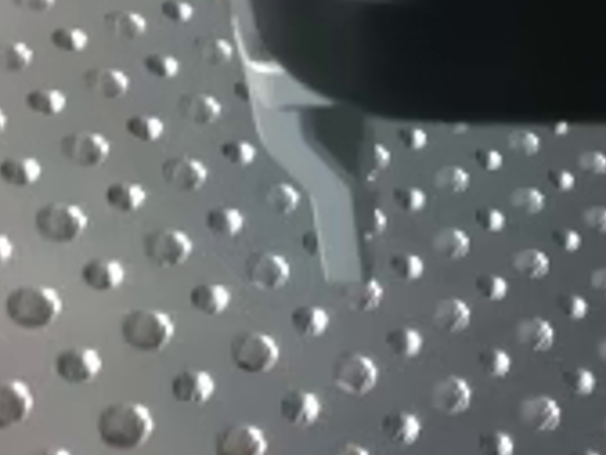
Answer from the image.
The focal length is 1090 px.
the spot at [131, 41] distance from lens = 25.7 centimeters
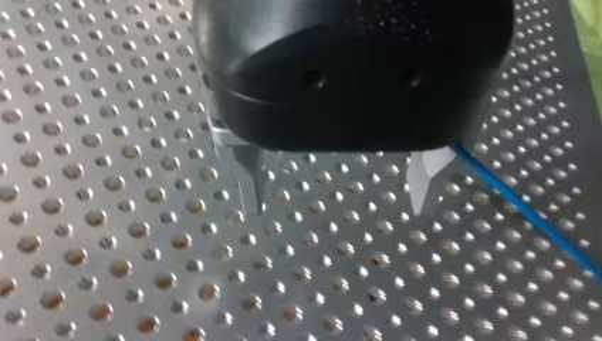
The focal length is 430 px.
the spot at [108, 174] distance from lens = 21.4 centimeters
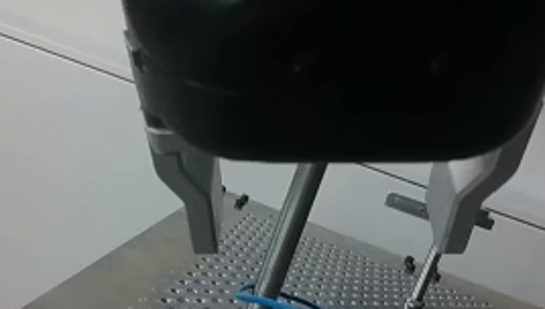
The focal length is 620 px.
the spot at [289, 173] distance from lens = 121.2 centimeters
